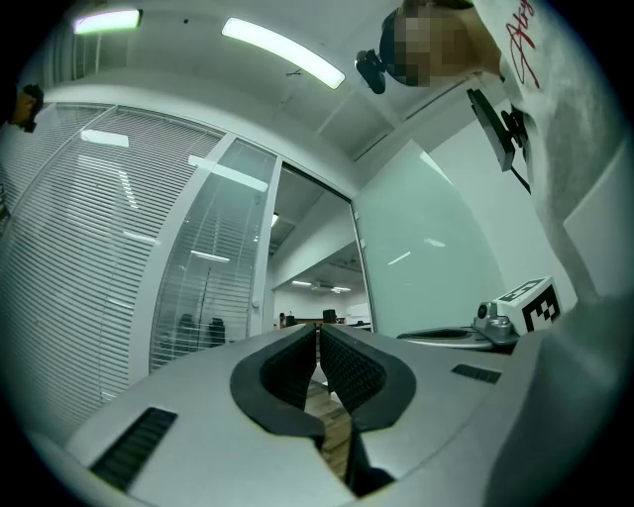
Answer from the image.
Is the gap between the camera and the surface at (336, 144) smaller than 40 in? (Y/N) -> N.
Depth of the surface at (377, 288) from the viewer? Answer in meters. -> Somewhere near 1.070 m.
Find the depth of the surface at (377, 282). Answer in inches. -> 42.6 in, roughly.
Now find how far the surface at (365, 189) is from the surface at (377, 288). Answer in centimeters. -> The distance is about 97.5 cm.
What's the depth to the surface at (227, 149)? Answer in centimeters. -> 79.8 cm or so.
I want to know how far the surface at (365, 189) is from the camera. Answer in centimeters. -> 140.6 cm from the camera.
